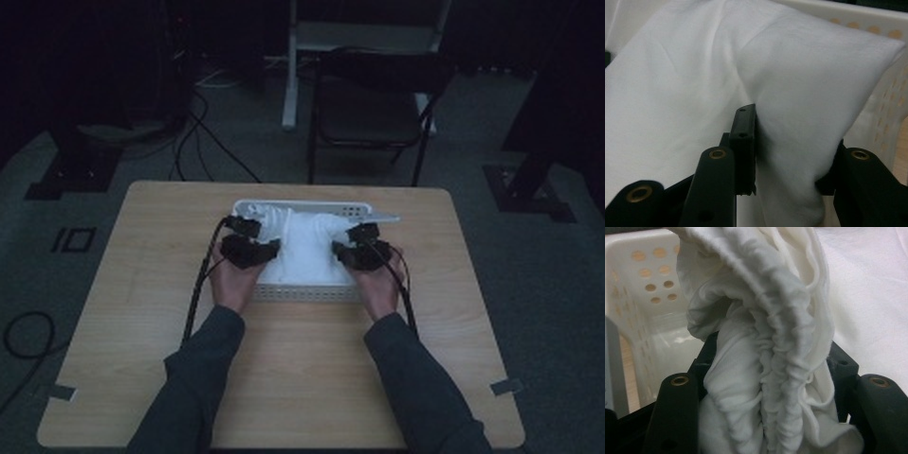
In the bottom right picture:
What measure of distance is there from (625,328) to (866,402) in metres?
0.132

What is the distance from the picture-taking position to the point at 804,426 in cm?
6.6

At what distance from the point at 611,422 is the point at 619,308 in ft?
0.307

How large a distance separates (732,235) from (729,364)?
0.137ft

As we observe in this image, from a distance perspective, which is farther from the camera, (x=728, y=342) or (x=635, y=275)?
(x=635, y=275)

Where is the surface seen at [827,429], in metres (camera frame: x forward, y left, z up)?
(0.064, -0.022, -0.028)

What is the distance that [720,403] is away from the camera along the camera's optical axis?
6.7 centimetres

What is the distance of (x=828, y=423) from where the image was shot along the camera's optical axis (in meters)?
0.066

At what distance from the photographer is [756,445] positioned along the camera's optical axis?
0.066 metres

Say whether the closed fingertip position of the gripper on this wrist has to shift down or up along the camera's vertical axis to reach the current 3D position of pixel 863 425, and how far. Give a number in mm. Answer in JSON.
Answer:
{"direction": "down", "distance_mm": 19}

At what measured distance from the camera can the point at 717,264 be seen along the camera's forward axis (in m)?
0.075

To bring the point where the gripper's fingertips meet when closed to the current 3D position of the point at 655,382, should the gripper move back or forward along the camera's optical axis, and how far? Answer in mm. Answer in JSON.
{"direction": "forward", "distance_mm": 48}

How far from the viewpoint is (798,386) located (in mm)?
62

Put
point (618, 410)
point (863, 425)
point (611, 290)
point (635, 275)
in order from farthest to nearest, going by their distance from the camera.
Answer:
point (635, 275), point (611, 290), point (618, 410), point (863, 425)

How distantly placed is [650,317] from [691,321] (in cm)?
12.2

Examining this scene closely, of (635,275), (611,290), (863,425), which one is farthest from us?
(635,275)

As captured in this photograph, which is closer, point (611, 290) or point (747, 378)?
point (747, 378)

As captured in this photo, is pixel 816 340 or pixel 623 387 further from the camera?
pixel 623 387

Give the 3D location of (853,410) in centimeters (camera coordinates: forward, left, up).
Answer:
(7.0, -3.2, -2.3)

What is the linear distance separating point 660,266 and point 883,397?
16.9cm

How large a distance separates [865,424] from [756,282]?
5.3 cm

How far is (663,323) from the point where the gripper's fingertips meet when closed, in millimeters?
128

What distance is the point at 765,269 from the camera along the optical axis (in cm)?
5.8

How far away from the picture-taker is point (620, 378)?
0.320 ft

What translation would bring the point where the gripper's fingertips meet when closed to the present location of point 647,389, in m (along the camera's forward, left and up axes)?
(0.027, 0.081, -0.028)

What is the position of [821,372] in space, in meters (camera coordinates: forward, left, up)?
(0.070, -0.022, -0.011)

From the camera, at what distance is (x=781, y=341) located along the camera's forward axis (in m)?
0.062
